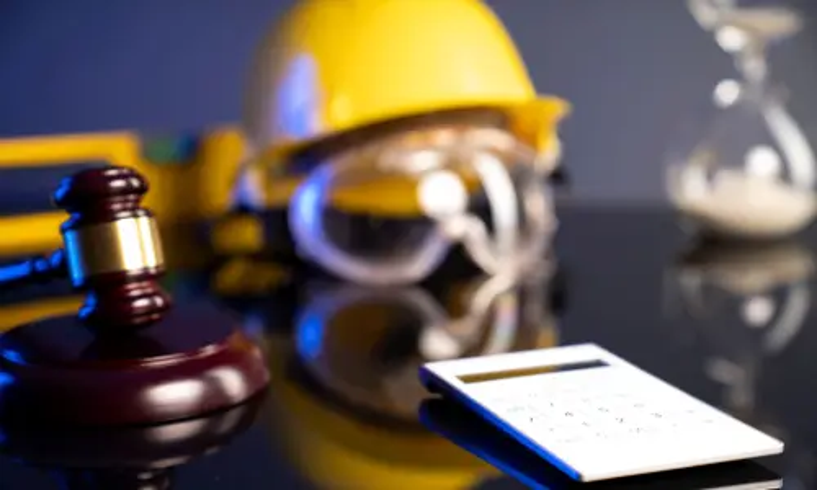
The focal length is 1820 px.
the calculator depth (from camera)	27.2 inches
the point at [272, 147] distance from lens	39.6 inches
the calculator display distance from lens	30.1 inches
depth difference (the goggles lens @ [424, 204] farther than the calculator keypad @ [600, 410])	14.7 inches
